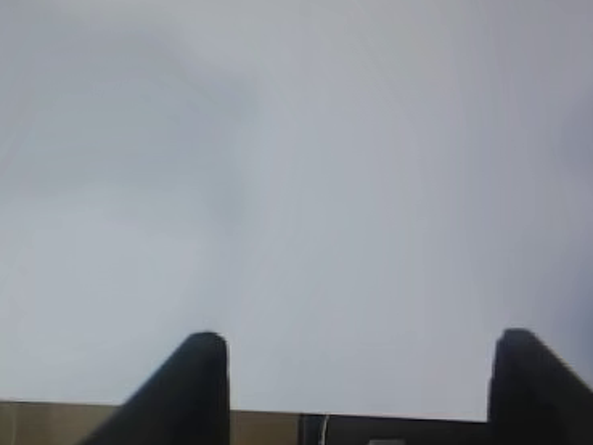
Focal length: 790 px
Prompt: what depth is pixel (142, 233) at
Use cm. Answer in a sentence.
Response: Pixel (142, 233) lies at roughly 34.6 cm from the camera.

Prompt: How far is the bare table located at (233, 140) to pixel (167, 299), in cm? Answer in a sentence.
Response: Going straight from the bare table located at (233, 140) to pixel (167, 299) covers 7.4 cm.

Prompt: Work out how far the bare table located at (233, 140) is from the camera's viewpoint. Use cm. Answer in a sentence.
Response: As far as I can tell, the bare table located at (233, 140) is 34.5 cm from the camera.

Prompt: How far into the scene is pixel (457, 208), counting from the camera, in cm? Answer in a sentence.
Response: Pixel (457, 208) is at a depth of 34.5 cm.

